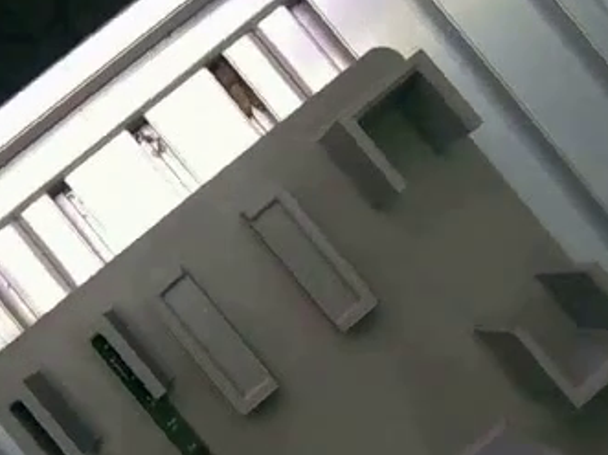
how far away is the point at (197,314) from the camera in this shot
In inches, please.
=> Around 10.3in.
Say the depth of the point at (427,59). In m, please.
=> The camera is 0.250m from the point at (427,59).
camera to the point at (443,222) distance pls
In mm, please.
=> 286mm from the camera.
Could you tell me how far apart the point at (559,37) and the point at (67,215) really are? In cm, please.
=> ~21.1cm
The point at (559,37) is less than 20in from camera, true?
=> yes
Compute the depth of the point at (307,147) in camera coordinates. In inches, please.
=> Somewhere near 11.1in.
